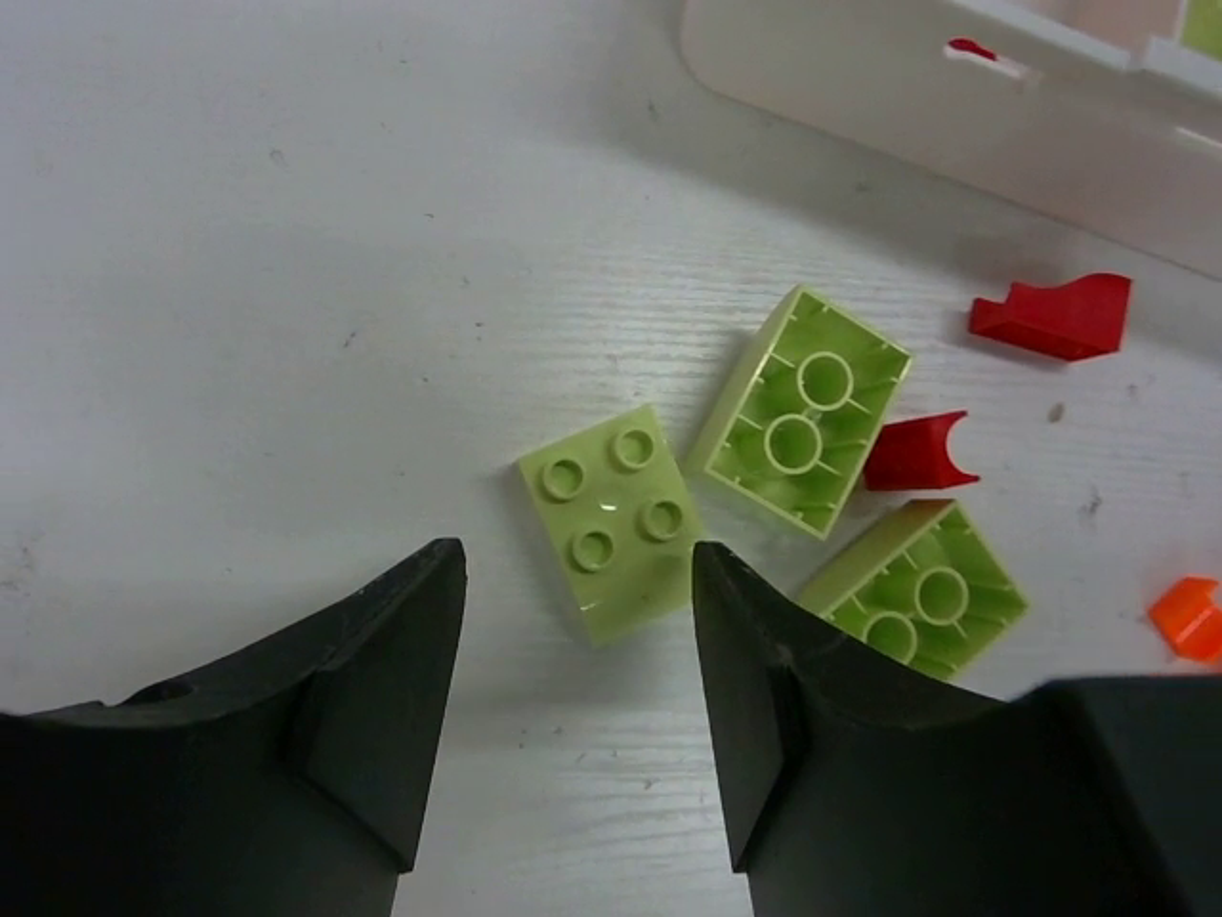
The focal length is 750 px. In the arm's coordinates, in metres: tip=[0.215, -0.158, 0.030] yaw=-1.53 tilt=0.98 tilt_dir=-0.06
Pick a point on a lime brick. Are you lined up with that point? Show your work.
Lime brick: at (608, 491)
Spot straight below the gripper: (583, 549)
Offset right in the picture ≈ 0.006 m
Offset up in the picture ≈ 0.013 m
Picture right, in the arm's axes = (cos(yaw), sin(yaw)) = (cos(-1.53), sin(-1.53)) = (0.041, -0.999)
Picture up, in the arm's axes = (-sin(yaw), cos(yaw)) = (0.999, 0.041)
Move = offset right · picture right + offset up · picture up = 0.006 · (0.041, -0.999) + 0.013 · (0.999, 0.041) = (0.013, -0.005) m
Target = tip + move = (0.215, -0.158) + (0.013, -0.005) = (0.228, -0.163) m
Distance to move = √(0.013² + (-0.005)²) = 0.014 m
Lined up (within 0.02 m)? 0.014 < 0.02, so yes
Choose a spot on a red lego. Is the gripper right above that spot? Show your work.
Red lego: at (1072, 323)
Spot straight below the gripper: (583, 549)
Offset right in the picture ≈ 0.121 m
Offset up in the picture ≈ 0.054 m
Picture right, in the arm's axes = (cos(yaw), sin(yaw)) = (cos(-1.53), sin(-1.53)) = (0.041, -0.999)
Picture up, in the arm's axes = (-sin(yaw), cos(yaw)) = (0.999, 0.041)
Move = offset right · picture right + offset up · picture up = 0.121 · (0.041, -0.999) + 0.054 · (0.999, 0.041) = (0.059, -0.119) m
Target = tip + move = (0.215, -0.158) + (0.059, -0.119) = (0.274, -0.277) m
Distance to move = √(0.059² + (-0.119)²) = 0.133 m
Lined up (within 0.02 m)? 0.133 ≥ 0.02, so no
